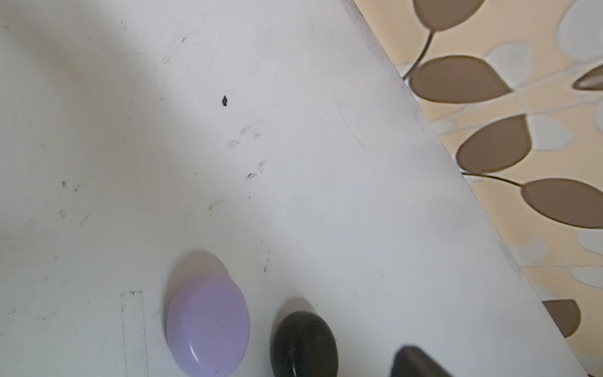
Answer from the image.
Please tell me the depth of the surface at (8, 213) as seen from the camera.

149 mm

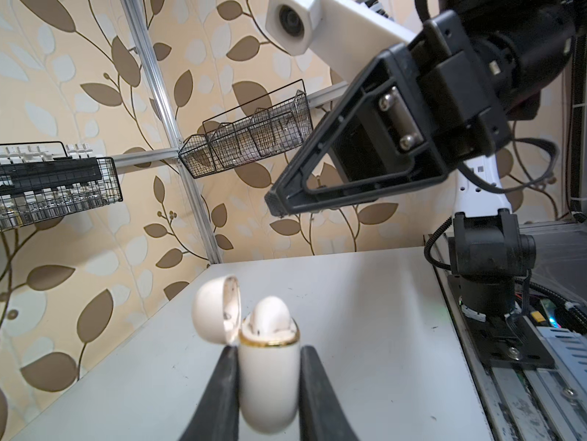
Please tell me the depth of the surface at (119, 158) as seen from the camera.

640 mm

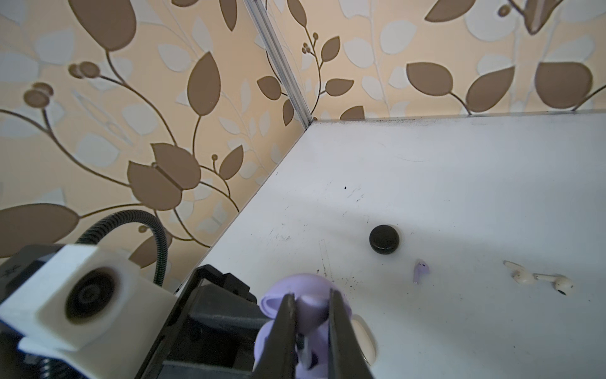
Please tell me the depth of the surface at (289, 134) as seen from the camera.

803 mm

